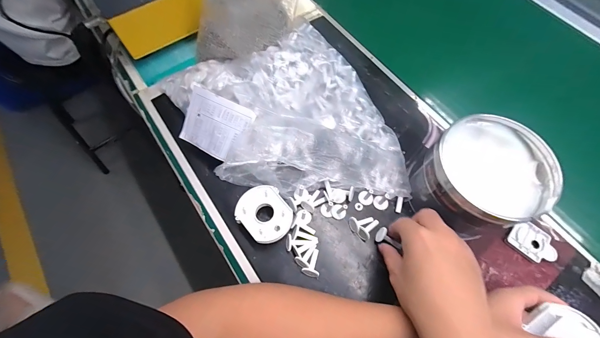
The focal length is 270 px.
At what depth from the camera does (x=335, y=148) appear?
409 millimetres

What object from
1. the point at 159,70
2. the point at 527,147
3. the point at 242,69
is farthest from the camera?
the point at 159,70

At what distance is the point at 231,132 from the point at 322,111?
0.140 meters

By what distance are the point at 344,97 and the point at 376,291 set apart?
10.93 inches

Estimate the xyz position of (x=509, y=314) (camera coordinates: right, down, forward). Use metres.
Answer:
(0.211, 0.146, 0.272)

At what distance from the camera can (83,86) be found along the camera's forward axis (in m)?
1.159

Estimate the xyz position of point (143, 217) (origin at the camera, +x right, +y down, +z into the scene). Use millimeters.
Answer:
(-676, 210, 1170)

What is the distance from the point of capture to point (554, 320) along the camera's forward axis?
0.868 feet

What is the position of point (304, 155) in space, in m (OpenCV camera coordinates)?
(0.006, -0.019, 0.401)

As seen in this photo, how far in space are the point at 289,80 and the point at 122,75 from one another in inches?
11.42

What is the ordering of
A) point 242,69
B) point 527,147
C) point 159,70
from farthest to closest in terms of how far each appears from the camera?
point 159,70 → point 242,69 → point 527,147

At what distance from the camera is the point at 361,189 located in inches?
15.06

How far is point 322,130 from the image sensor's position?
41.1 centimetres

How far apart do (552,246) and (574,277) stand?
4.5 centimetres

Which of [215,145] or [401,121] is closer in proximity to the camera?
[215,145]

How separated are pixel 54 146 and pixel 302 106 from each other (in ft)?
4.683

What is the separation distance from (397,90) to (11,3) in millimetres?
793

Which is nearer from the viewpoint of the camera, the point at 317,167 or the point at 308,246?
the point at 308,246

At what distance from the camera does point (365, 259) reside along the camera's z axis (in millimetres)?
347

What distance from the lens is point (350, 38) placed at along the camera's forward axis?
19.89 inches

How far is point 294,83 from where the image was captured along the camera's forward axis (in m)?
0.416

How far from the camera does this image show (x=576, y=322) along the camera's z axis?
262mm
